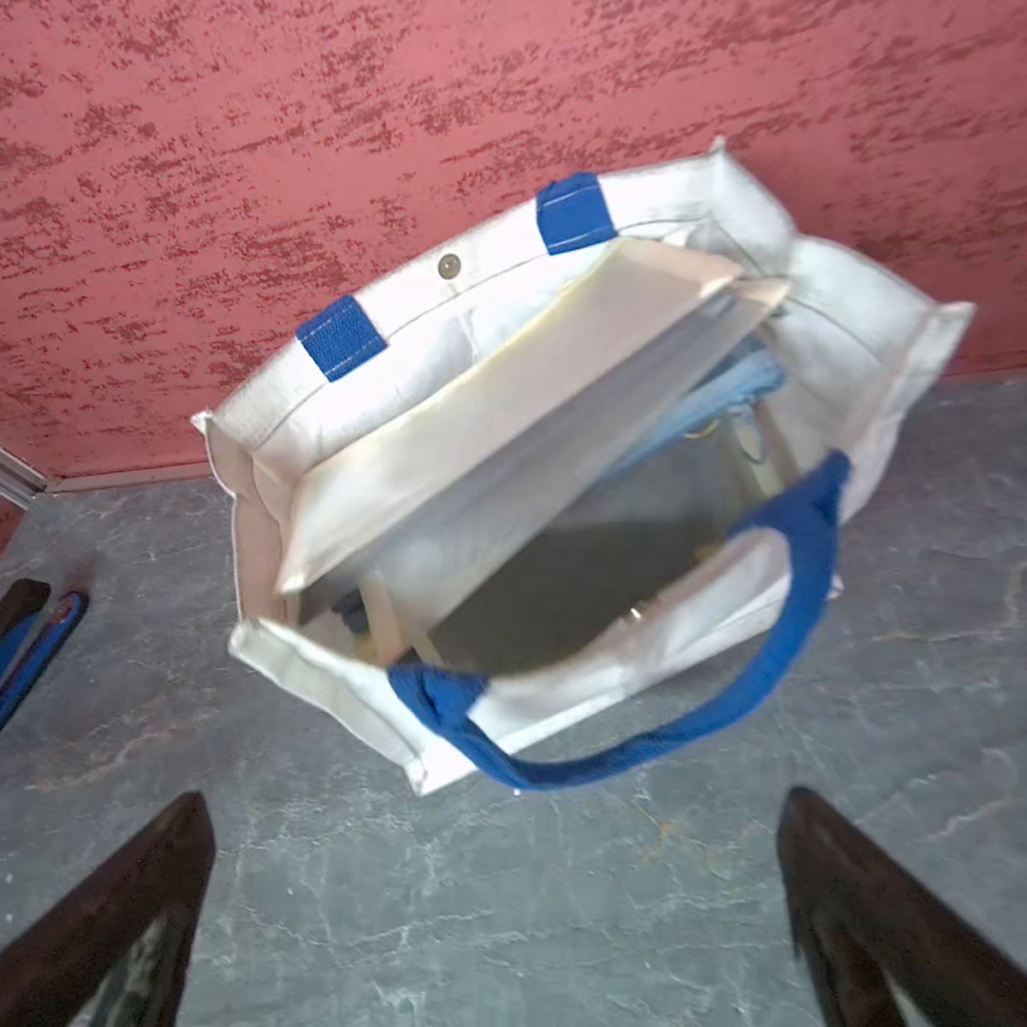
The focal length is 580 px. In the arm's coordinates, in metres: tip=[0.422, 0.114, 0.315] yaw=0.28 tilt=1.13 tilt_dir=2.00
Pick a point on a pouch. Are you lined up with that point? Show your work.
Pouch: at (734, 391)
Spot straight below the gripper: (646, 928)
Offset right in the image ≈ 0.079 m
Offset up in the image ≈ 0.160 m
Image right, in the arm's axes = (cos(yaw), sin(yaw)) = (cos(0.28), sin(0.28)) = (0.961, 0.276)
Image up, in the arm's axes = (-sin(yaw), cos(yaw)) = (-0.276, 0.961)
Move = offset right × image right + offset up × image up = 0.079 × (0.961, 0.276) + 0.160 × (-0.276, 0.961) = (0.032, 0.176) m
New position = tip + move = (0.422, 0.114) + (0.032, 0.176) = (0.454, 0.290) m
Distance to move = √(0.032² + 0.176²) = 0.179 m
Lined up (within 0.02 m)? 0.179 ≥ 0.02, so no
